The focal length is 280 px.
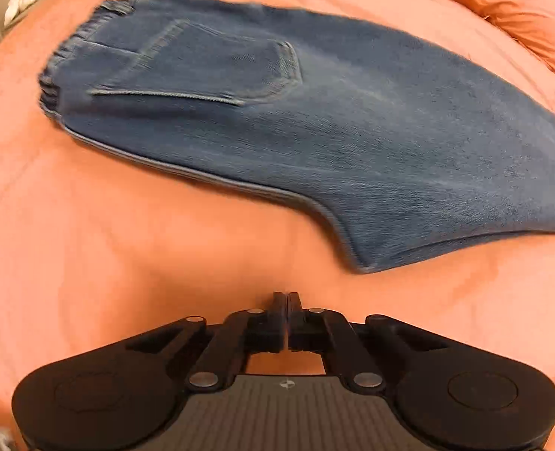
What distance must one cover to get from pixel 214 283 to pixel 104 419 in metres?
0.120

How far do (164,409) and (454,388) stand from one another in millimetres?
67

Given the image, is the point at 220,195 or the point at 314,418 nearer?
the point at 314,418

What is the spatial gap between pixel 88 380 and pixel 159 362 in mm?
21

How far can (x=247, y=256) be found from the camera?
0.164m

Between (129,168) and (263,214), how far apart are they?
3.98 inches

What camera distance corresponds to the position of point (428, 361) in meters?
0.061

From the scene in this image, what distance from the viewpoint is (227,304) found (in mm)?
156

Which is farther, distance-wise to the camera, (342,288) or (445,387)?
(342,288)

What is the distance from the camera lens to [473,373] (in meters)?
0.051

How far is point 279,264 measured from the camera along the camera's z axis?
0.532 ft

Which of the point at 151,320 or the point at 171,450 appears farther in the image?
the point at 151,320

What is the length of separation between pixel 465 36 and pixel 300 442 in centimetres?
59.7

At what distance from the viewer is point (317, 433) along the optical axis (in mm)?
43

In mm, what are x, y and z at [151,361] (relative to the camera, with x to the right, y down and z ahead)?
(-35, 37, 64)

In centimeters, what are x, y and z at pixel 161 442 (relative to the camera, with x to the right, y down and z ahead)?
(-2.3, 4.1, 3.7)

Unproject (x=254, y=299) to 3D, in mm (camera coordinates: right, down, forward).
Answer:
(-13, 43, 157)

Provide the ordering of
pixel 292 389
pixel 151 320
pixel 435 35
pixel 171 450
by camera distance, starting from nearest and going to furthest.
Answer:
pixel 171 450 → pixel 292 389 → pixel 151 320 → pixel 435 35

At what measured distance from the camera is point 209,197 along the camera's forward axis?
0.562ft

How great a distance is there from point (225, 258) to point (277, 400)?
116 millimetres

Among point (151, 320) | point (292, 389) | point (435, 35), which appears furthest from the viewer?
point (435, 35)

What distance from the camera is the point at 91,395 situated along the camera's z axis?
4.5 centimetres

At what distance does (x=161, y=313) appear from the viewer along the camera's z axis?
0.151 metres
